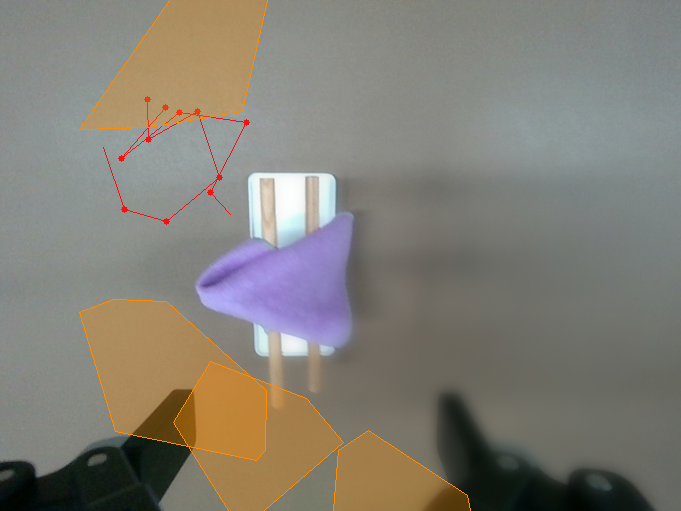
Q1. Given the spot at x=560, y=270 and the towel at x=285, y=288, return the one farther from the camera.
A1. The spot at x=560, y=270 is the more distant one.

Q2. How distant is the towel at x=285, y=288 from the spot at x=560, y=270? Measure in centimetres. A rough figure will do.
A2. Estimated: 38 centimetres.

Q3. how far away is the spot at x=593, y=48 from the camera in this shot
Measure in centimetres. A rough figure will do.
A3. Estimated at 49 centimetres.

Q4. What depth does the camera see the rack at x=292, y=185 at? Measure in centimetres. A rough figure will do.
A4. About 51 centimetres.

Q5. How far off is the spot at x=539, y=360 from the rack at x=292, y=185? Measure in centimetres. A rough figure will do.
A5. Just about 42 centimetres.

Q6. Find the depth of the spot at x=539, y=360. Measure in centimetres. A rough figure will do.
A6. I'd estimate 58 centimetres.

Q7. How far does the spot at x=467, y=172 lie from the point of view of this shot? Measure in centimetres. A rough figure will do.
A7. Around 52 centimetres.

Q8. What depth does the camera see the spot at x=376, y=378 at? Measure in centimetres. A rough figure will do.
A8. About 58 centimetres from the camera.

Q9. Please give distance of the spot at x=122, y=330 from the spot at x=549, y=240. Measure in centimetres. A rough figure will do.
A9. 58 centimetres

